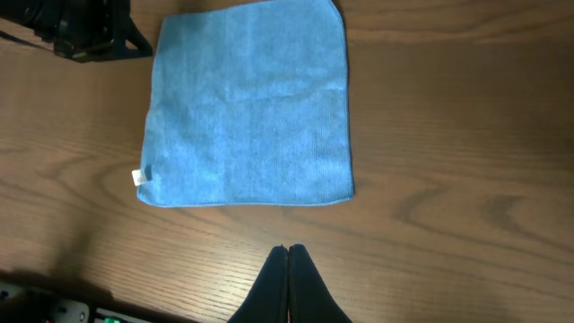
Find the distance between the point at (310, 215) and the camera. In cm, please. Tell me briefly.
Relative to the camera, the point at (310, 215) sits at a depth of 36.0 cm.
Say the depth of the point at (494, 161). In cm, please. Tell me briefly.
Seen from the camera, the point at (494, 161) lies at a depth of 32.1 cm.
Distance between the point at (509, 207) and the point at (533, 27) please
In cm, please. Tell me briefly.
Going straight from the point at (509, 207) to the point at (533, 27) covers 21.2 cm.
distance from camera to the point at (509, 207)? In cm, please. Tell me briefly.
In camera coordinates, the point at (509, 207) has a depth of 31.0 cm.
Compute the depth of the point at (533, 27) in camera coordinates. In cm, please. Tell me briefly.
The point at (533, 27) appears at a camera distance of 33.5 cm.
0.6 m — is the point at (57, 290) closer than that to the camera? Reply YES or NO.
YES.
